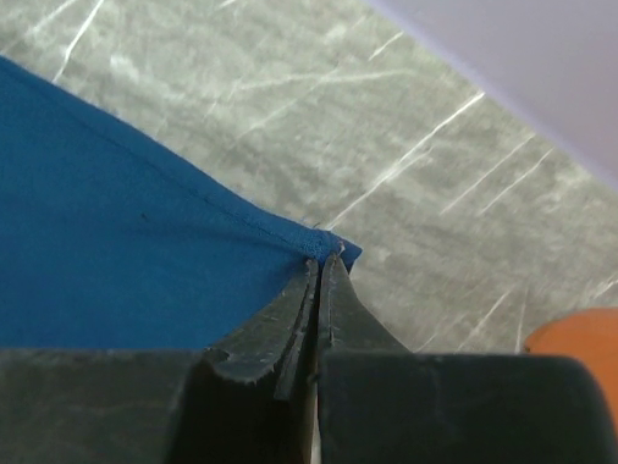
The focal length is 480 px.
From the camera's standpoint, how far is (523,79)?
0.975 feet

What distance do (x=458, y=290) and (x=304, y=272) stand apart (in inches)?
8.02

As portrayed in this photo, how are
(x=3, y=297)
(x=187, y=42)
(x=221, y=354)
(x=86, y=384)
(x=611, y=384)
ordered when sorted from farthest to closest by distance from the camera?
(x=187, y=42) → (x=3, y=297) → (x=611, y=384) → (x=221, y=354) → (x=86, y=384)

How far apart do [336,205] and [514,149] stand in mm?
131

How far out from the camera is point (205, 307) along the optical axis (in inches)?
10.88

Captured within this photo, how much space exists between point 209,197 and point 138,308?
2.85 inches

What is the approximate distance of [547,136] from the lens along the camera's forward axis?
321 mm

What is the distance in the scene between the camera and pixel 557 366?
33 mm

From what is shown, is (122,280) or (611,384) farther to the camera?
(122,280)

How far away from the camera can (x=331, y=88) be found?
302 mm

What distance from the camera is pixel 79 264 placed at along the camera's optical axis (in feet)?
0.885

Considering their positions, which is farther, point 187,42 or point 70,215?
point 187,42

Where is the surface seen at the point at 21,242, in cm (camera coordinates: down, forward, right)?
(0.5, 26.7, -15.4)

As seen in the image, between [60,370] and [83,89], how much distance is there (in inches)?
11.28

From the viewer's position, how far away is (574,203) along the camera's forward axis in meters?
0.321

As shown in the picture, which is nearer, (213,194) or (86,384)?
(86,384)

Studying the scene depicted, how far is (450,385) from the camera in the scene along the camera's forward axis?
0.033 meters

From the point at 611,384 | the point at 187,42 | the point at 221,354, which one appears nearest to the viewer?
the point at 221,354

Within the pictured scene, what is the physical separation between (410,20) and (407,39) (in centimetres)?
1.3

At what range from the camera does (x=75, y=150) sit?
271 mm

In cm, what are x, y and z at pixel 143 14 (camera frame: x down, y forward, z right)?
(-13.2, 28.9, -10.0)

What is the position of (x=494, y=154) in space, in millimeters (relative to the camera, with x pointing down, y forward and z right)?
(-52, 315, 125)

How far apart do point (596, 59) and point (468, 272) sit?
145 millimetres
